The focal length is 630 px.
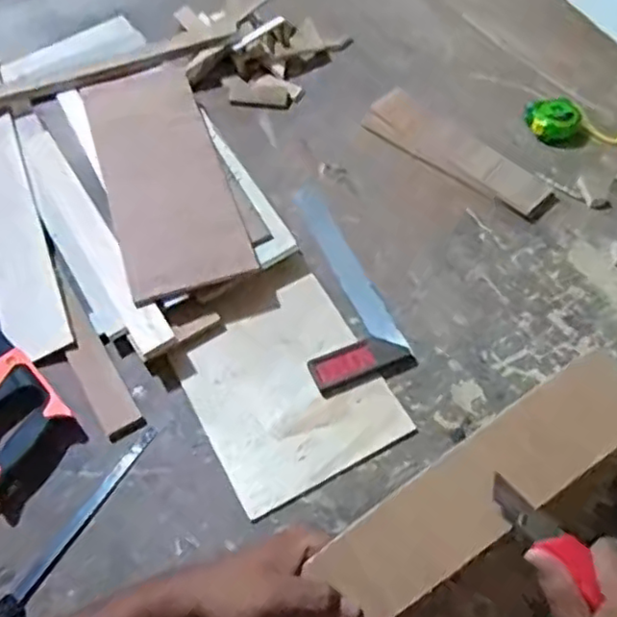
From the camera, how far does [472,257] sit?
849 millimetres

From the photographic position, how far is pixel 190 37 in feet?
3.449

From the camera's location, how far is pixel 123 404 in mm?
747

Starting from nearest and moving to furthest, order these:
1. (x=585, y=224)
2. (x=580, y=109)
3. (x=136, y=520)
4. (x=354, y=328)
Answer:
(x=136, y=520) → (x=354, y=328) → (x=585, y=224) → (x=580, y=109)

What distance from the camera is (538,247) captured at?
85.6 centimetres

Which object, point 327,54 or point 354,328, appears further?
point 327,54

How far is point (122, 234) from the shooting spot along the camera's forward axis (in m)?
0.812

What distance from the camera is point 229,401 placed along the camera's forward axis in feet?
2.447

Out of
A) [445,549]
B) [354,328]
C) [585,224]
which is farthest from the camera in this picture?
[585,224]

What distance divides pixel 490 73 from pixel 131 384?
0.750 m

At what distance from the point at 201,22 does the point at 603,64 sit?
0.686 metres

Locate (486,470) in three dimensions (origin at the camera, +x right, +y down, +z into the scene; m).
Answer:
(0.118, 0.108, 0.407)

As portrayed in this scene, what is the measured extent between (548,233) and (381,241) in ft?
0.762

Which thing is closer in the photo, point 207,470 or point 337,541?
point 337,541

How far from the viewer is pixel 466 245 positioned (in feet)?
2.818

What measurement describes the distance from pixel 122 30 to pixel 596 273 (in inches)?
32.94

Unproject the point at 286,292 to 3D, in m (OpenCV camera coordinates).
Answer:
(-0.027, -0.019, 0.806)

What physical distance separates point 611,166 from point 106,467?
819mm

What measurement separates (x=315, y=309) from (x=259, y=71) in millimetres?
461

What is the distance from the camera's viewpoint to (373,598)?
1.293 feet

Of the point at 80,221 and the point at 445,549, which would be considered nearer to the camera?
the point at 445,549

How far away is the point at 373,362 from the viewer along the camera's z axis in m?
0.757

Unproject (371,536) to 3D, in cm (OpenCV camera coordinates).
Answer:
(4.2, 15.2, 40.7)
